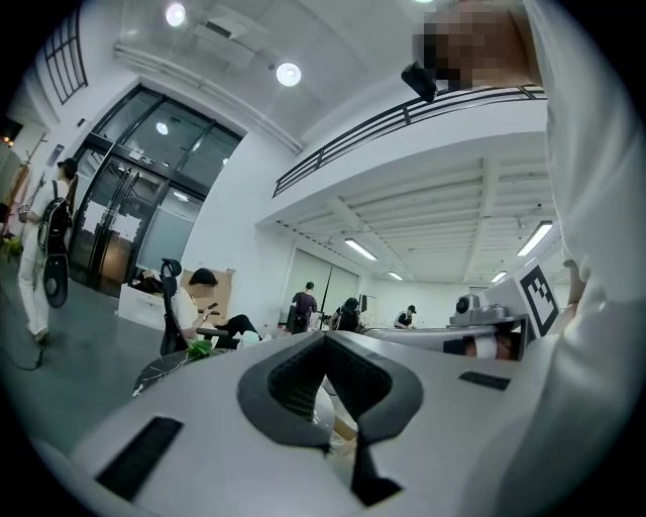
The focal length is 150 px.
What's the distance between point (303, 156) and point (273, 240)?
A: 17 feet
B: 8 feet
B

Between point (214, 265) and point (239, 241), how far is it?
2 feet

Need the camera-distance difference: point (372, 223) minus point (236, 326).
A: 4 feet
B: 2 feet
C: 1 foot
A

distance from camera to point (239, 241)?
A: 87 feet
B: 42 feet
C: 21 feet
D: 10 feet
D

